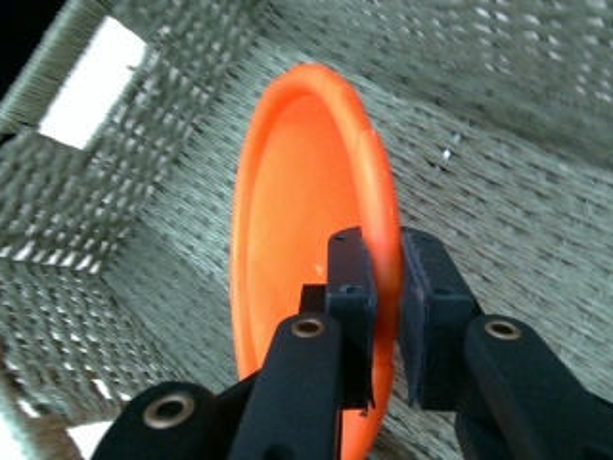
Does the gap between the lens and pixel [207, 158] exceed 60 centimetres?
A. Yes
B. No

B. No

